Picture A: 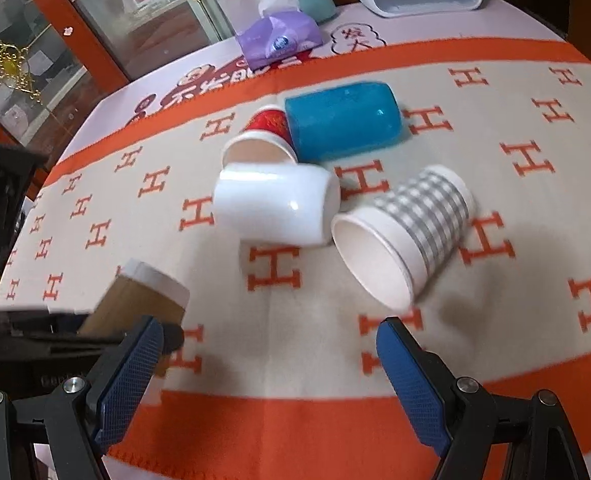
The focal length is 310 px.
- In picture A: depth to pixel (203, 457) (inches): 7.7
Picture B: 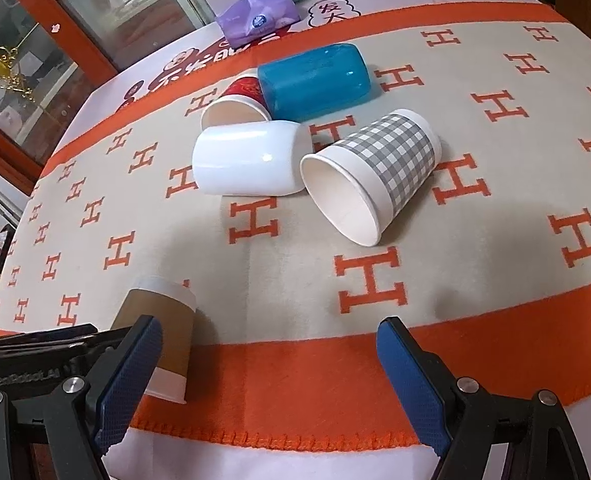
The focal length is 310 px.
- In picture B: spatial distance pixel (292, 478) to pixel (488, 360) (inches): 6.0
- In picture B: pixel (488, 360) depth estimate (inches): 6.5
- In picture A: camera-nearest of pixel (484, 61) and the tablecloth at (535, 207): tablecloth at (535, 207)
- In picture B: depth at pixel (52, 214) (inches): 18.2
